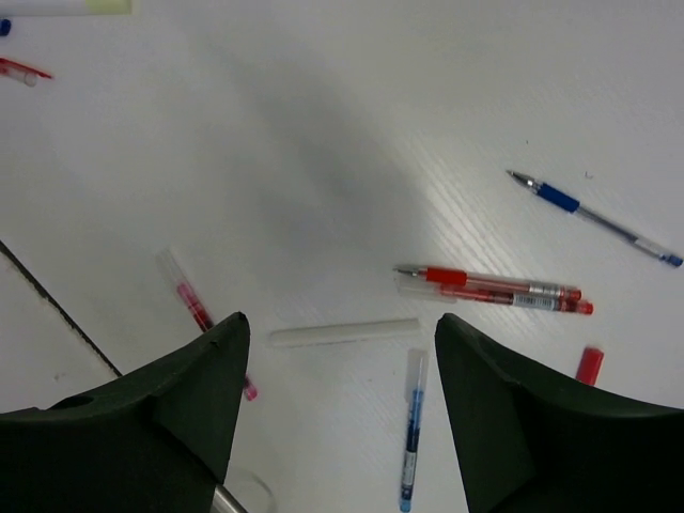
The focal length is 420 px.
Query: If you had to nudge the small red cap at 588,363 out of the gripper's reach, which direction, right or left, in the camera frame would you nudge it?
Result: right
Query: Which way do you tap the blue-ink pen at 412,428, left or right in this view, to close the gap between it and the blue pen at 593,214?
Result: right
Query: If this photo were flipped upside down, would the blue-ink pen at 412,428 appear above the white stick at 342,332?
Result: yes
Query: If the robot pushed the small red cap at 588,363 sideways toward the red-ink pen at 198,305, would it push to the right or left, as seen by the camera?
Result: left
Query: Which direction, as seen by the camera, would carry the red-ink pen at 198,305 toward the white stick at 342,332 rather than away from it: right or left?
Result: right
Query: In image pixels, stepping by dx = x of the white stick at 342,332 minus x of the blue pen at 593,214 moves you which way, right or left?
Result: left
